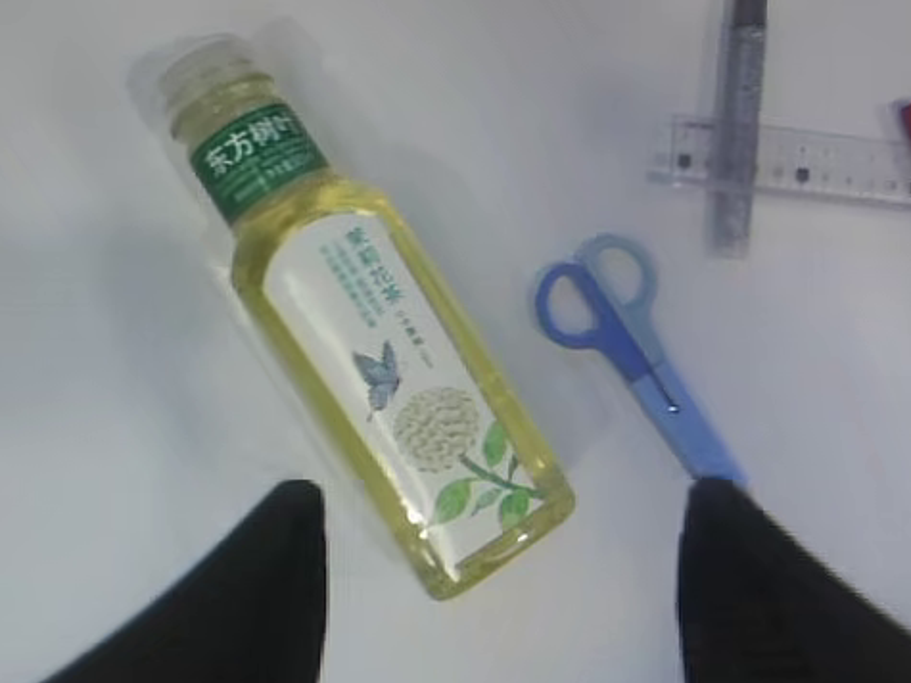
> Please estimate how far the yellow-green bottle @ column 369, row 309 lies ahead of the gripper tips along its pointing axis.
Approx. 17.7 centimeters.
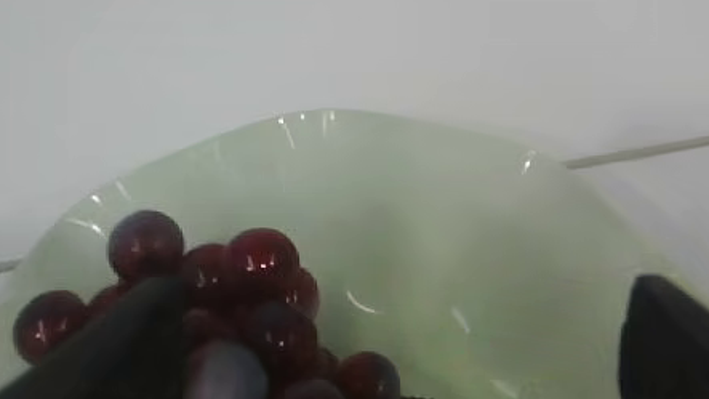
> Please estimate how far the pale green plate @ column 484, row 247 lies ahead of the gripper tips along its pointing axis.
Approx. 12.3 centimeters.
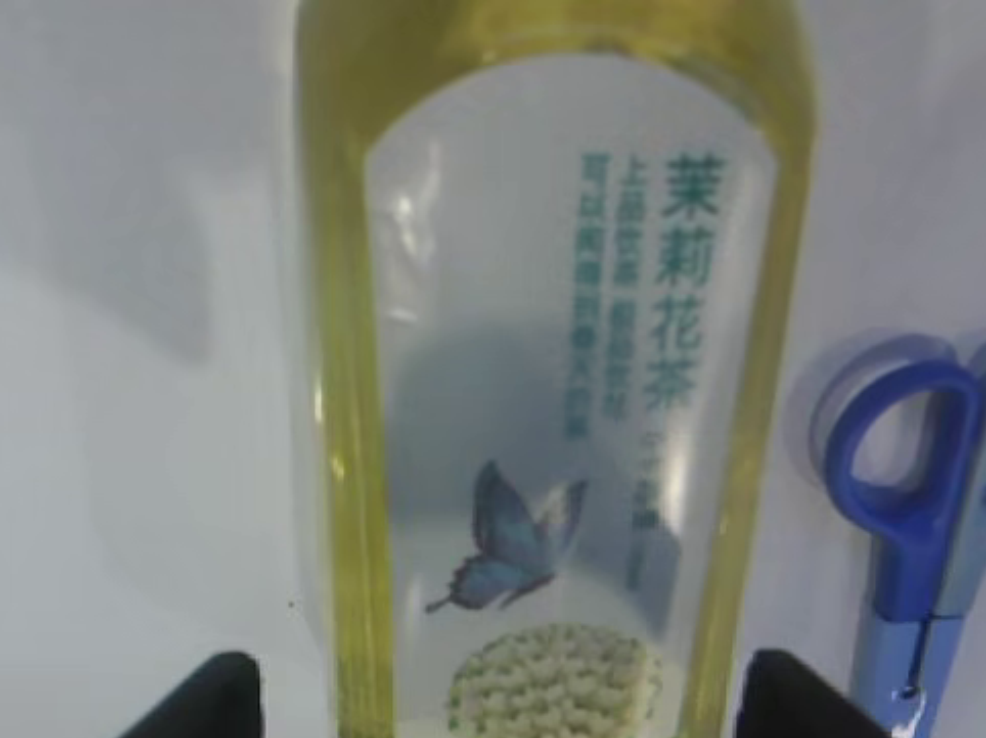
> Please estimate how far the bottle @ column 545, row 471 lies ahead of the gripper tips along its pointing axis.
Approx. 0.6 centimeters.
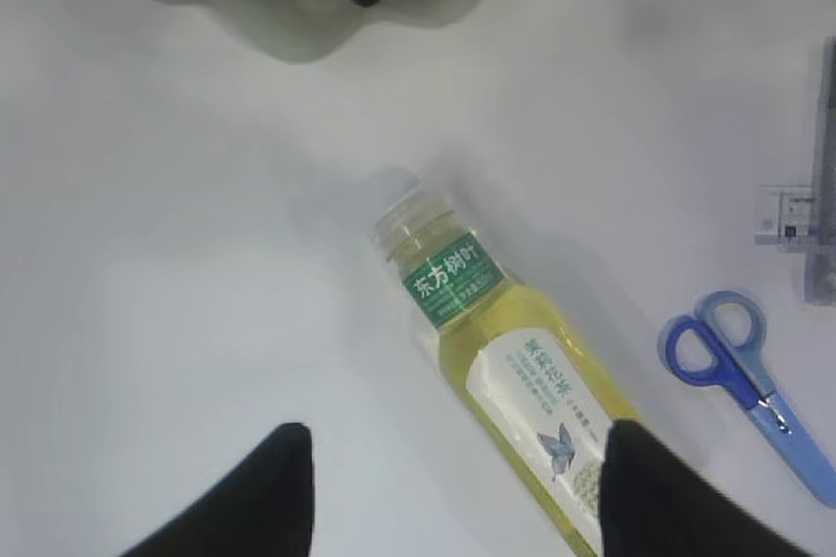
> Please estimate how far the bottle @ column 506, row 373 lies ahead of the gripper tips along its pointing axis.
Approx. 15.6 centimeters.
